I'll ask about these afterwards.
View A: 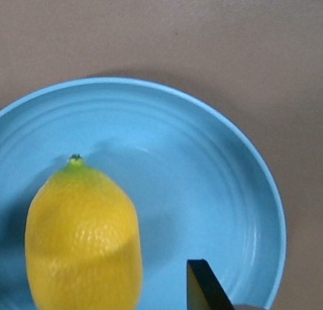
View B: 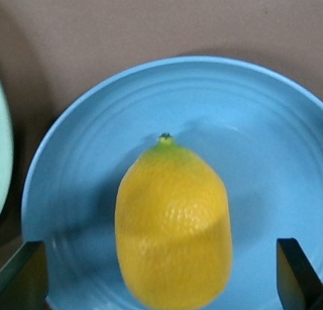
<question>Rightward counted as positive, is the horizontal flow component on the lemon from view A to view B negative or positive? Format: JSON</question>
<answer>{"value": "positive"}</answer>
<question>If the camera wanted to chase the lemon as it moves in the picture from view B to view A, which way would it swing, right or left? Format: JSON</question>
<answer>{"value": "left"}</answer>
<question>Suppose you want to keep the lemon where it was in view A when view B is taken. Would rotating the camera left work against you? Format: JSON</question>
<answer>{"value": "yes"}</answer>
